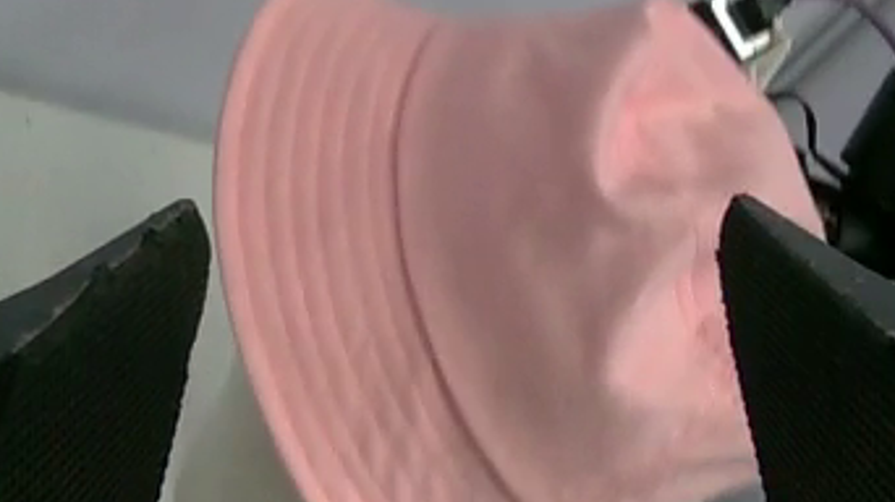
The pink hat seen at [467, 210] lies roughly 5.9 in from the fingertips.
